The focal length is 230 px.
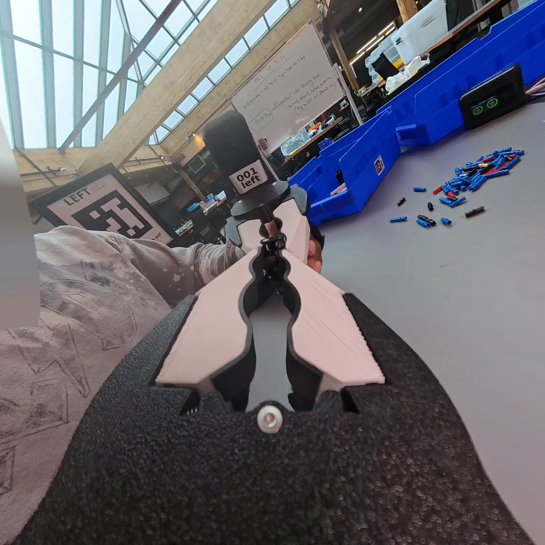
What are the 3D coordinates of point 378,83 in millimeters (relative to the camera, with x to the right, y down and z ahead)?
(1805, -3225, 3892)

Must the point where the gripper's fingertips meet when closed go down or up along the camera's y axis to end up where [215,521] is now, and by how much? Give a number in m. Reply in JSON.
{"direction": "down", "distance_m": 0.056}

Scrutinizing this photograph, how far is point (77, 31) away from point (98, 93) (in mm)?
915

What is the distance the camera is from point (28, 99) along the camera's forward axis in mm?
4090

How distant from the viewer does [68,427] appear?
21.4 cm

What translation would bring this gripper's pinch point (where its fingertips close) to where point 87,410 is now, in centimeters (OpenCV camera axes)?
(-4.6, 4.9, -9.6)

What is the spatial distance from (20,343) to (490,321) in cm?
40.5

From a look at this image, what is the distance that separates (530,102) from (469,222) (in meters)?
0.319

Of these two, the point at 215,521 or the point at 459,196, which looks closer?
the point at 215,521

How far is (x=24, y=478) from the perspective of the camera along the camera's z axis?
181 mm

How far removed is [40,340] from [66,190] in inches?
22.96

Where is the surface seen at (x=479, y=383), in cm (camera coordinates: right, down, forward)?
(12.2, 6.5, 13.5)

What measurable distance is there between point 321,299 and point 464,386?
0.121 m

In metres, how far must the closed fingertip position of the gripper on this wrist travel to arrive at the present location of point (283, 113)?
2.518

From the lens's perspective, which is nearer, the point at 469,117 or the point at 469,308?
the point at 469,308

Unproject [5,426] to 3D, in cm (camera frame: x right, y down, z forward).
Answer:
(-22.1, 12.8, 19.0)

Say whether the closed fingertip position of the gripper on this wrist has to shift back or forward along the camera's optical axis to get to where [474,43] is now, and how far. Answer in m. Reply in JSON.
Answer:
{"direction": "forward", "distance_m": 0.381}

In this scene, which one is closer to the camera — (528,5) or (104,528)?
(104,528)

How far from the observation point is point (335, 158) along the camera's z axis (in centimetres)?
66.0

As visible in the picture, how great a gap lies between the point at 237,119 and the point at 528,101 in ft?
1.600

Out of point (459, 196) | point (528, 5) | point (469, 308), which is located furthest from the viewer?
point (528, 5)

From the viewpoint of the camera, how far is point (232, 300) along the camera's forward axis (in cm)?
9.1

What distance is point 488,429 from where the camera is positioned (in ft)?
0.388

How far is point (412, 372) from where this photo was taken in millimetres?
66

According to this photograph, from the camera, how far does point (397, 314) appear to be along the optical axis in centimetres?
20.6

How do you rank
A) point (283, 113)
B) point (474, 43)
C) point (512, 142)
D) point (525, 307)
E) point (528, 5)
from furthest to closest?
point (283, 113), point (474, 43), point (528, 5), point (512, 142), point (525, 307)

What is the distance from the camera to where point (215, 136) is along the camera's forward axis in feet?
0.722
